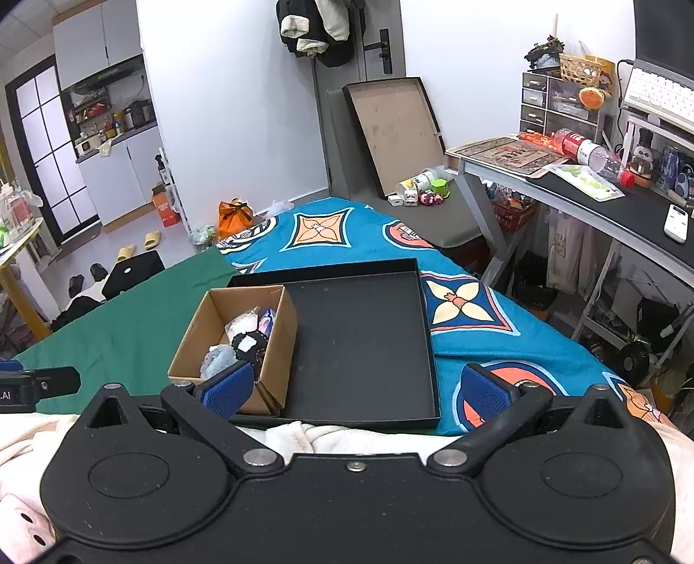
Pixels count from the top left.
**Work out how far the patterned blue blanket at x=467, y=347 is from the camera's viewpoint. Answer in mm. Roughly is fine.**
493 mm

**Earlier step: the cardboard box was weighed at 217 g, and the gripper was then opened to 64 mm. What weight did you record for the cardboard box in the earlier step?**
The cardboard box was recorded at 217 g.

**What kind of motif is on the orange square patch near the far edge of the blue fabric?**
A four-petalled flower shape

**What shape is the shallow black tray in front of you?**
The black tray is rectangular.

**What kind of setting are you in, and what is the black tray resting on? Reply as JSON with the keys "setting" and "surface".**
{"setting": "a lived-in room in a home", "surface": "a bed-like surface covered with fabric"}

